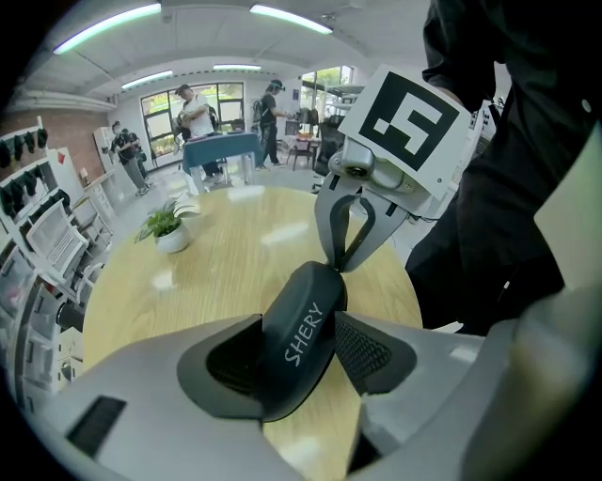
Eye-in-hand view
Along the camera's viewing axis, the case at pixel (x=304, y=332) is 3.7 inches out.
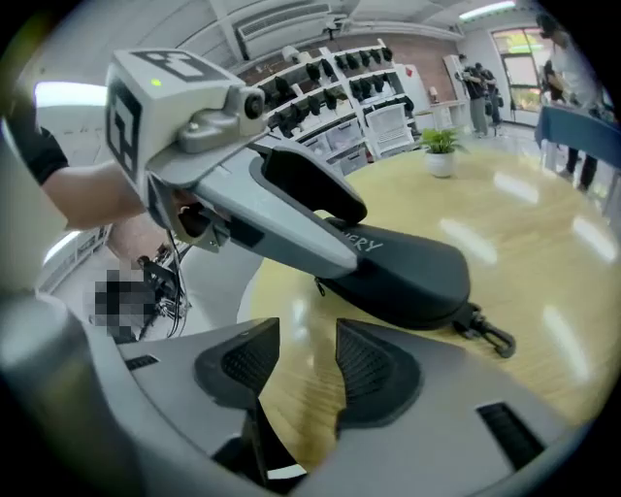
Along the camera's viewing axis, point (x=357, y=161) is 77.3 inches out.
